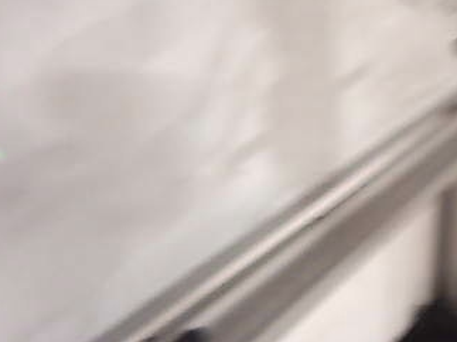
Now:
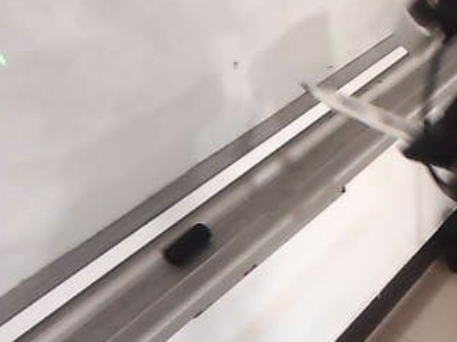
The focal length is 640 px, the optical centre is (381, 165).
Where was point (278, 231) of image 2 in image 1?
[270, 335]
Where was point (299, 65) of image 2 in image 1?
[291, 173]
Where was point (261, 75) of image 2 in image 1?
[257, 183]
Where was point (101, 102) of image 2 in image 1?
[111, 212]
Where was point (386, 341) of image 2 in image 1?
out of view
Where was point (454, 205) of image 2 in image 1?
[422, 301]
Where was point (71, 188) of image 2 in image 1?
[75, 295]
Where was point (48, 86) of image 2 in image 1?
[66, 199]
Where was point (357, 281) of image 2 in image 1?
out of view
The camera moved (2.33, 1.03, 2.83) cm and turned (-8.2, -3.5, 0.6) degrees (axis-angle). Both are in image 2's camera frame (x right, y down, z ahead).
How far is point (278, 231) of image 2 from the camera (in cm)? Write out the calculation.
Same point in image 1: (270, 335)
Lens distortion: small
Corrected for the turn = (270, 335) rotated by (8.2, 3.5, -0.6) degrees = (314, 240)
Shift in x = 314 - 278 = 36 px
Pixels from centre = 314 - 381 = -67 px
Depth = (focal length * move right - pixels from centre * move ahead) / shift = (640 * 2.33 - (-67) * 2.83) / 36 = (1491.2 - (-189.61)) / 36 = 1680.81 / 36 = 46.7 cm
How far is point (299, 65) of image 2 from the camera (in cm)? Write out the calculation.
Same point in image 1: (291, 173)
Lens distortion: small
Corrected for the turn = (291, 173) rotated by (8.2, 3.5, -0.6) degrees = (330, 82)
Shift in x = 330 - 299 = 31 px
Pixels from centre = 330 - 381 = -51 px
Depth = (focal length * move right - pixels from centre * move ahead) / shift = (640 * 2.33 - (-51) * 2.83) / 31 = (1491.2 - (-144.33)) / 31 = 1635.53 / 31 = 52.8 cm
